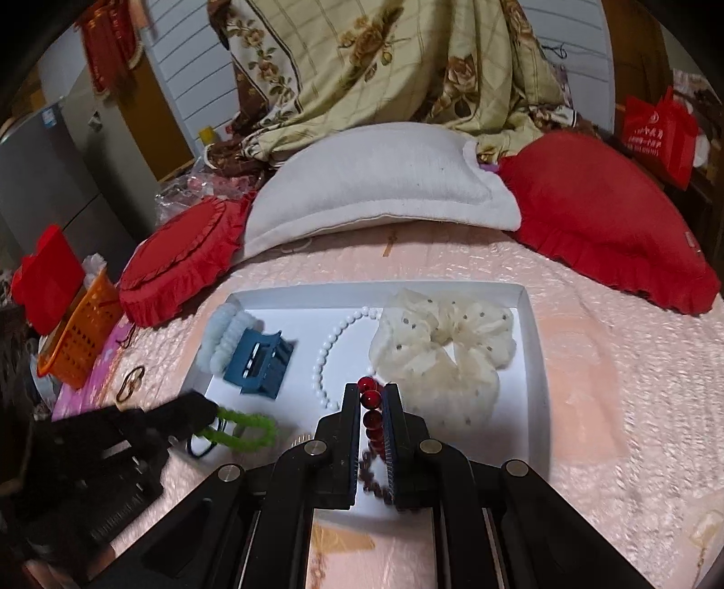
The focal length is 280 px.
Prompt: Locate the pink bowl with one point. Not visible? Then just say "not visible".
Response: not visible

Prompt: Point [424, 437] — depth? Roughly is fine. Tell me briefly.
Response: Point [424, 437] appears at a camera distance of 3 inches.

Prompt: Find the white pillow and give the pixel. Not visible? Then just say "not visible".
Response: [375, 181]

